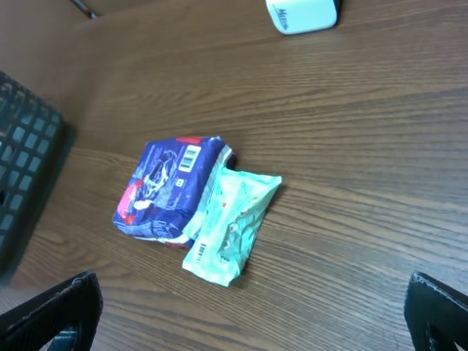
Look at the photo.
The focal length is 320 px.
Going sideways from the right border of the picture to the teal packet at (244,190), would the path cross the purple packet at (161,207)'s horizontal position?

no

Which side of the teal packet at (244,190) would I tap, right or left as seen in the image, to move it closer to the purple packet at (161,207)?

right

